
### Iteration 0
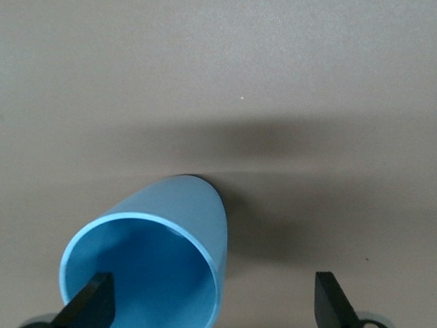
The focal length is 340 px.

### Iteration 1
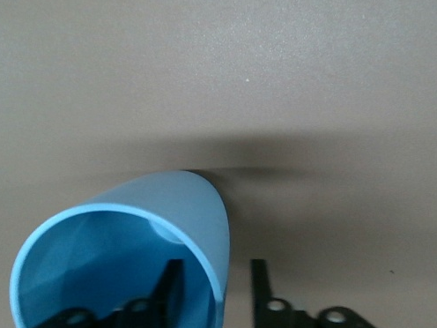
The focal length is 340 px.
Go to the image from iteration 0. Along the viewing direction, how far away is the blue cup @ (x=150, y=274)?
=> The camera's distance to the blue cup @ (x=150, y=274) comes out to 239 mm.

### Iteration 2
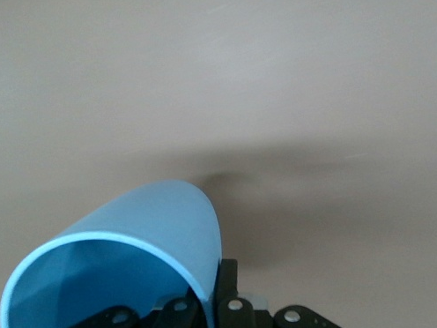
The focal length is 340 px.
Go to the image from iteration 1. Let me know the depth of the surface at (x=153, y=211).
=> The z-distance from the camera to the surface at (x=153, y=211) is 129 mm.
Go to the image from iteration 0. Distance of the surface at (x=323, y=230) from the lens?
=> The distance from the camera to the surface at (x=323, y=230) is 260 mm.
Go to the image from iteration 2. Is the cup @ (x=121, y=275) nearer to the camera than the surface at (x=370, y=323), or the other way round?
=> Checking the surface at (x=370, y=323) against the cup @ (x=121, y=275), the one with less depth is the cup @ (x=121, y=275).
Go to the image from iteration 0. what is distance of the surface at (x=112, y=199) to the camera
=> The surface at (x=112, y=199) sits 276 mm from the camera.
